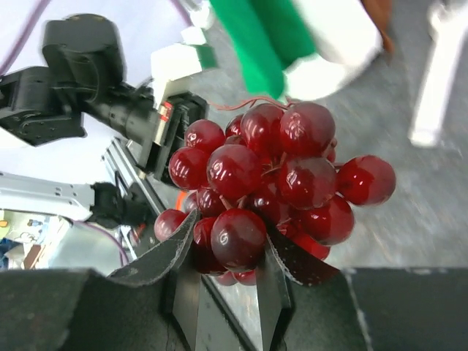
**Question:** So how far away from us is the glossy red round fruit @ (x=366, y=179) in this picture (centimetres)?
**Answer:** 12.2 cm

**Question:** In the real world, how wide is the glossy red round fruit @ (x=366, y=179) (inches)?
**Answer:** 1.0 in

